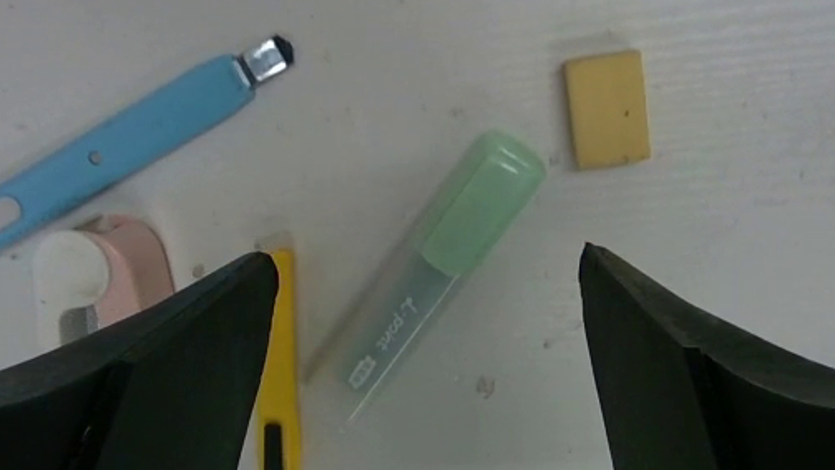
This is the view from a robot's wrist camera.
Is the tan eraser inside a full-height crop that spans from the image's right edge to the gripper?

yes

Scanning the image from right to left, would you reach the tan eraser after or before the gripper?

before

